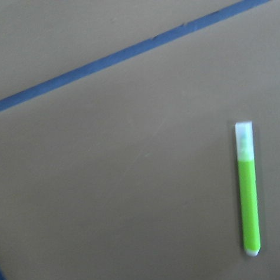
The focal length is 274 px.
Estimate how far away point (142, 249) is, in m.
0.272
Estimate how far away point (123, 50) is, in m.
0.252
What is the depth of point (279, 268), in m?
0.273
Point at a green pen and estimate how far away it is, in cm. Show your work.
Location: (248, 188)
Endpoints: (243, 122), (252, 255)
Apparent size = √((252 - 243)² + (255 - 122)²) = 133 px
True size ≈ 13.3 cm
Depth = focal length · true size / apparent size = 274 · 13.3 / 133 = 27.4 cm
